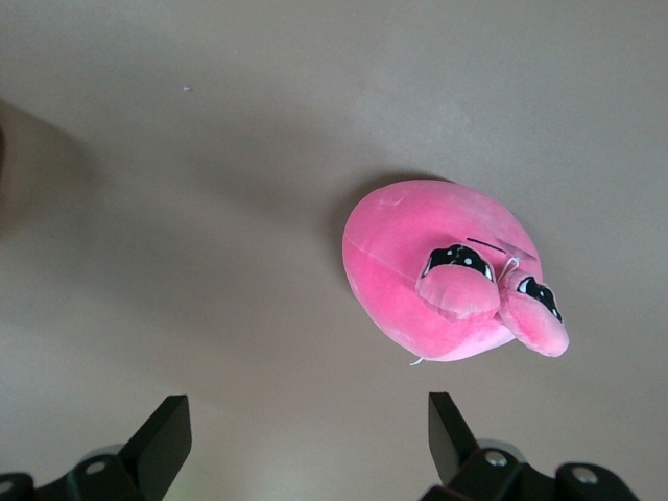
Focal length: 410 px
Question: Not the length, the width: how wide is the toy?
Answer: approx. 16.2 cm

